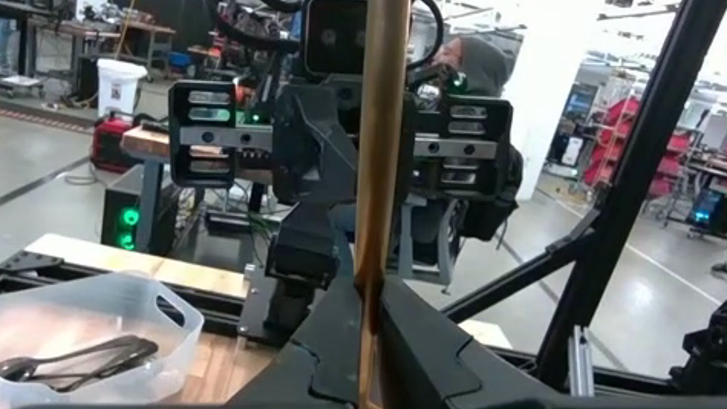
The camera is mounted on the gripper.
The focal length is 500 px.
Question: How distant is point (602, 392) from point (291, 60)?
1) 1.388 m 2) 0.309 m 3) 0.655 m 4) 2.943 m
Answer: 3

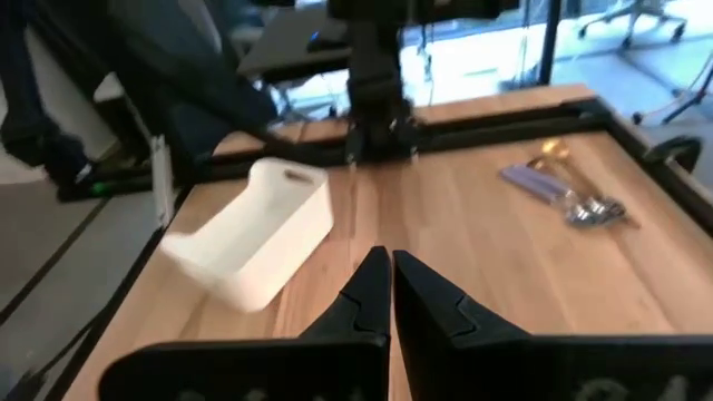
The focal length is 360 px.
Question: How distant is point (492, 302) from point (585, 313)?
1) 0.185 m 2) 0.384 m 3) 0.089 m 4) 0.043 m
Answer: 3

